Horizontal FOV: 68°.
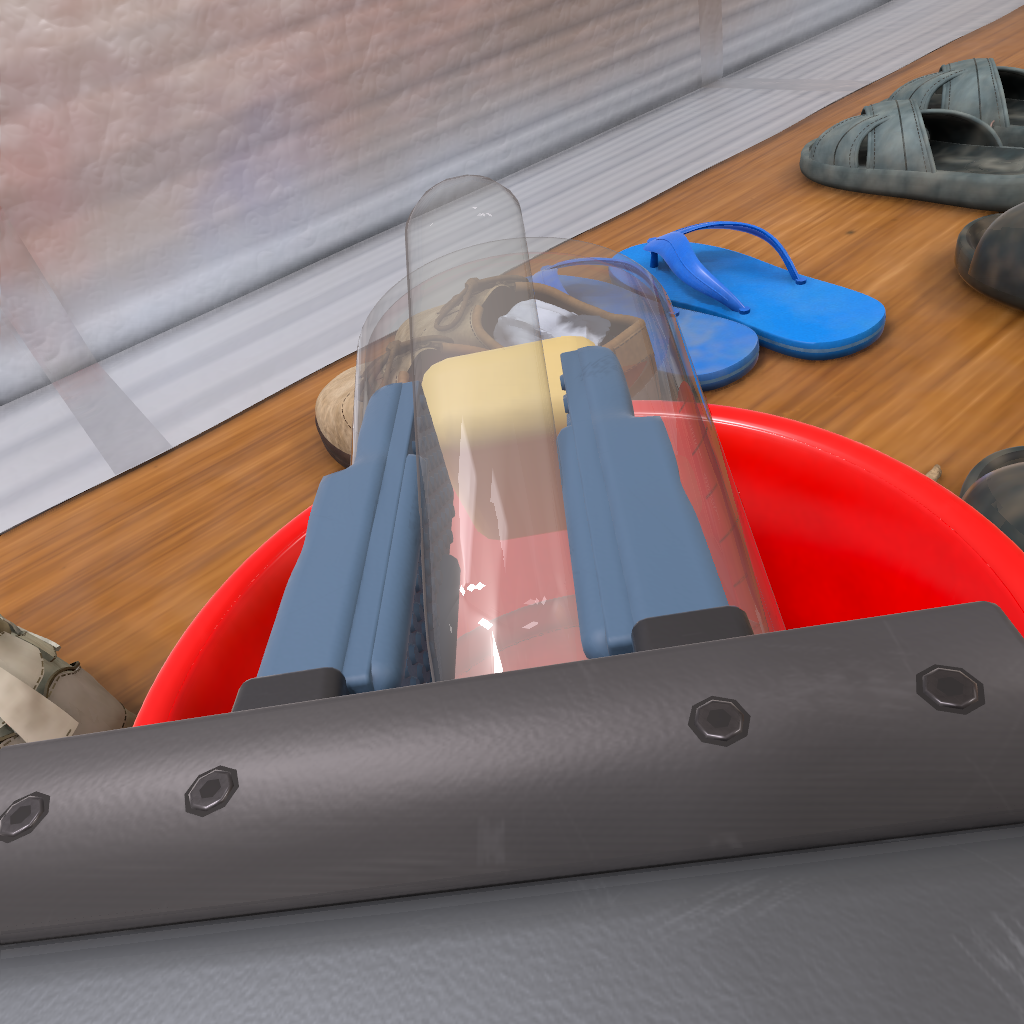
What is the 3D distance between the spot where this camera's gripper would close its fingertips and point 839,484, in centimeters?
17.4

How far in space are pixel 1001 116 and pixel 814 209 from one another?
19.8 centimetres

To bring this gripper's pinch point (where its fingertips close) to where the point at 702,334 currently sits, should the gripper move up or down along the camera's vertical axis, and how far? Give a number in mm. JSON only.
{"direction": "up", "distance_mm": 116}

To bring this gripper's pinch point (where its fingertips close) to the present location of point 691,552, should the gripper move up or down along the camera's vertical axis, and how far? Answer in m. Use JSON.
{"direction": "down", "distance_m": 0.022}

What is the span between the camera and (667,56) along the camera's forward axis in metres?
1.094

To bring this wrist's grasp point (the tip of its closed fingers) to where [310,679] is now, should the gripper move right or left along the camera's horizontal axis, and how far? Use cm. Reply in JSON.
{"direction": "left", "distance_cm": 2.1}

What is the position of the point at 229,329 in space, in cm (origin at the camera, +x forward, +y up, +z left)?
(79.1, 19.1, 29.6)

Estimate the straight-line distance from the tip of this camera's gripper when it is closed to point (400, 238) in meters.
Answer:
0.819

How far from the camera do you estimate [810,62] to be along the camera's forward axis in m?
1.140

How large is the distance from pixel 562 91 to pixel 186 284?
22.06 inches

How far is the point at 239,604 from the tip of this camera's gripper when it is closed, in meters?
0.170

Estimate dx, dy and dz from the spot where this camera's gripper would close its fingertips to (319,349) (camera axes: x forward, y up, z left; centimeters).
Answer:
(55.7, 13.6, 17.9)

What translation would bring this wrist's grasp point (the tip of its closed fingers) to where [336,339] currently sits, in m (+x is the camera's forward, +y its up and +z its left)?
(0.566, 0.147, 0.166)

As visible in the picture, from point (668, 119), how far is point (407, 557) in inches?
44.58

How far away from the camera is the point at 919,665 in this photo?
61 mm

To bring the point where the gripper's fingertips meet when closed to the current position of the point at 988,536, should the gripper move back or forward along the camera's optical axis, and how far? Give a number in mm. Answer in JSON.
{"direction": "forward", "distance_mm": 78}

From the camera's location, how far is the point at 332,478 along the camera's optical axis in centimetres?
12.1

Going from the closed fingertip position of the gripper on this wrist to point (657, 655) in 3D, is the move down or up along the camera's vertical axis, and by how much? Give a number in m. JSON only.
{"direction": "down", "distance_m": 0.030}

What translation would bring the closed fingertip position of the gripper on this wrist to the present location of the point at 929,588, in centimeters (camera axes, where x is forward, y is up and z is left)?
(9.7, -4.3, -14.0)

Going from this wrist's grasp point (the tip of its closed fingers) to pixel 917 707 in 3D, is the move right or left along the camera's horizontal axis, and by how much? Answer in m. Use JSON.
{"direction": "right", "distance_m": 0.033}
